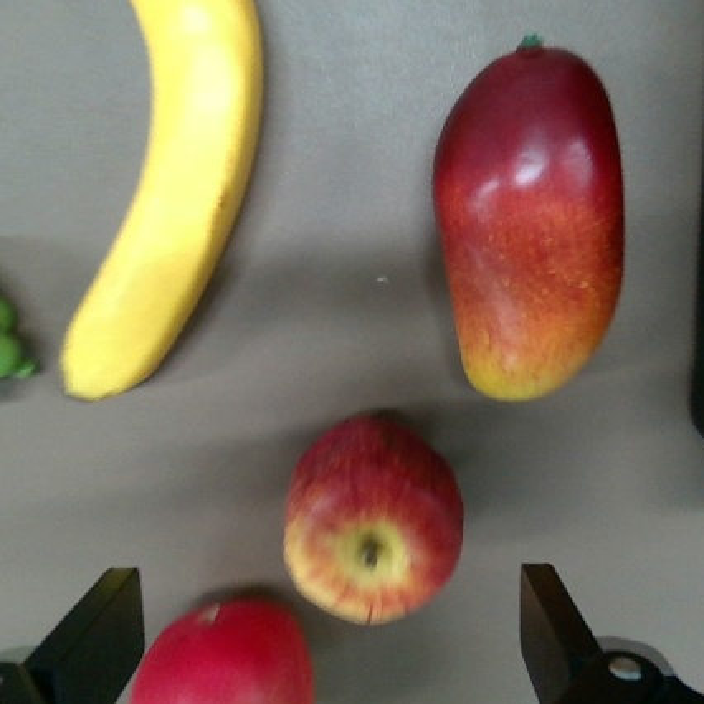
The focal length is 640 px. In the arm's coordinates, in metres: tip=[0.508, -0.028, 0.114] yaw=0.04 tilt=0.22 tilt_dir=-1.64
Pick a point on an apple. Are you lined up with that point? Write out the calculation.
Apple: at (374, 516)
Going straight down, the gripper lands at: (352, 442)
Error right in the image ≈ 0.009 m
Error up in the image ≈ -0.019 m
Image right, in the arm's axes = (cos(yaw), sin(yaw)) = (cos(0.04), sin(0.04)) = (0.999, 0.040)
Image up, in the arm's axes = (-sin(yaw), cos(yaw)) = (-0.040, 0.999)
Move = error right × image right + error up × image up = 0.009 × (0.999, 0.040) + (-0.019) × (-0.040, 0.999) = (0.010, -0.019) m
Target = tip + move = (0.508, -0.028) + (0.010, -0.019) = (0.518, -0.047) m
Length of the move = √(0.010² + (-0.019)²) = 0.021 m
Lined up (within 0.02 m)? 0.021 ≥ 0.02, so no
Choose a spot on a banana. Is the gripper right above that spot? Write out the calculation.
Banana: at (172, 149)
Going straight down, the gripper lands at: (352, 442)
Error right in the image ≈ -0.056 m
Error up in the image ≈ 0.105 m
Image right, in the arm's axes = (cos(yaw), sin(yaw)) = (cos(0.04), sin(0.04)) = (0.999, 0.040)
Image up, in the arm's axes = (-sin(yaw), cos(yaw)) = (-0.040, 0.999)
Move = error right × image right + error up × image up = -0.056 × (0.999, 0.040) + 0.105 × (-0.040, 0.999) = (-0.060, 0.103) m
Target = tip + move = (0.508, -0.028) + (-0.060, 0.103) = (0.448, 0.075) m
Length of the move = √((-0.060)² + 0.103²) = 0.119 m
Lined up (within 0.02 m)? 0.119 ≥ 0.02, so no
